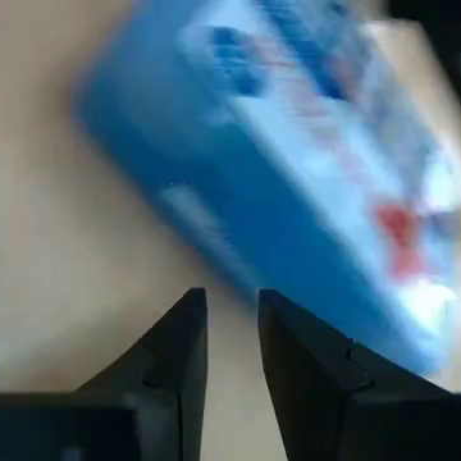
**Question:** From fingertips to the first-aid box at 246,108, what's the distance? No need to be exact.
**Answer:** 0.05 m.

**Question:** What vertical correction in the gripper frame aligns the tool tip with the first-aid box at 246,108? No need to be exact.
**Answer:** 0.05 m up.

